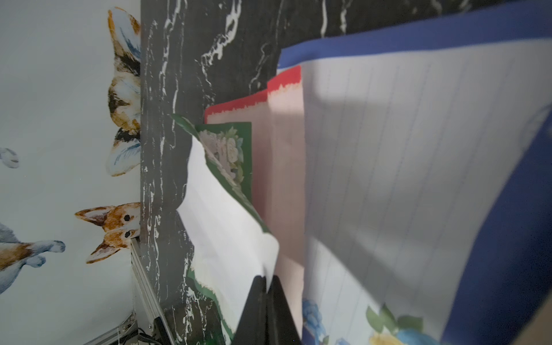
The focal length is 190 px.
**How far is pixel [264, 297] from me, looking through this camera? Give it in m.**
~0.077 m

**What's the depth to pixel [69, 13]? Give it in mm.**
~287 mm

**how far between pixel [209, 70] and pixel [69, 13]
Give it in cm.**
~30.8 cm

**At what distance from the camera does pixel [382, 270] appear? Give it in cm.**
~8.0 cm

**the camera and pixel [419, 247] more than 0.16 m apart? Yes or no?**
no

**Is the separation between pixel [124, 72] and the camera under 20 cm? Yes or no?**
no

